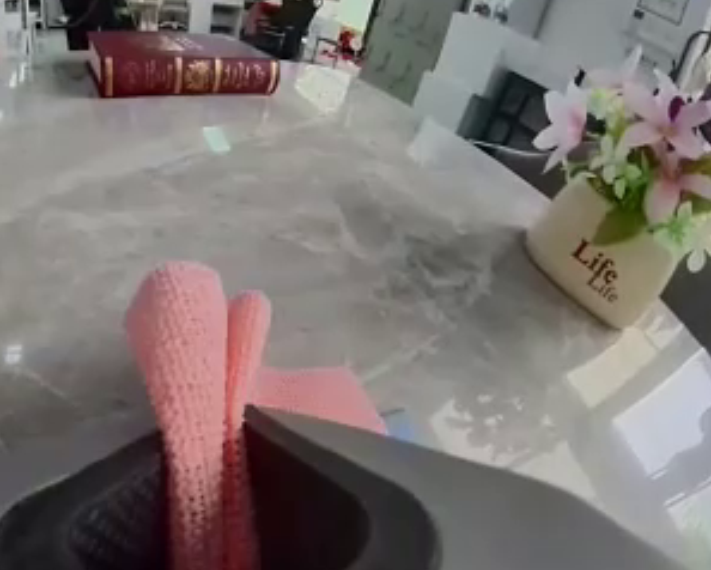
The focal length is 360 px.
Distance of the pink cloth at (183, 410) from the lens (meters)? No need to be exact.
It's roughly 0.08m from the lens.
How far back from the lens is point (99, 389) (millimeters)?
Around 116mm.
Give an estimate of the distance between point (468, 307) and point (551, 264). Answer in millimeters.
It's about 116mm.
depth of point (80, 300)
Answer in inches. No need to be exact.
The depth is 5in.
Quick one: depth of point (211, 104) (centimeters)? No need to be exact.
It's 35cm away.
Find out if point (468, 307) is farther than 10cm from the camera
yep
